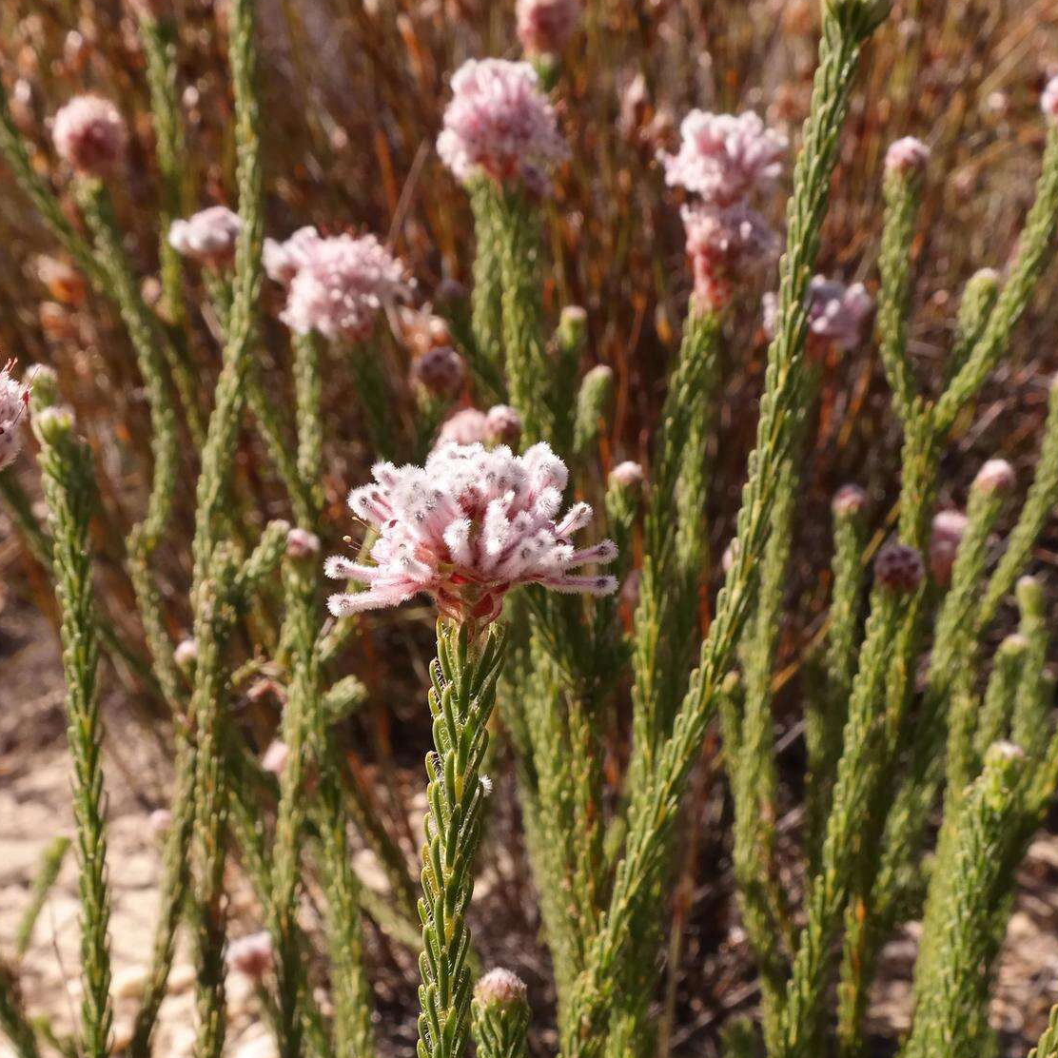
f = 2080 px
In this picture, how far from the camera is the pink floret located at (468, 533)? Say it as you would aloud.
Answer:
Twenty-two centimetres.
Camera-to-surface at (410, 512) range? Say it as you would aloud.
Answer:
Twenty-two centimetres.
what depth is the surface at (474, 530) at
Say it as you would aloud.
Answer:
Twenty-two centimetres.
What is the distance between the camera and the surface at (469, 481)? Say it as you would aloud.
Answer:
Twenty-two centimetres.
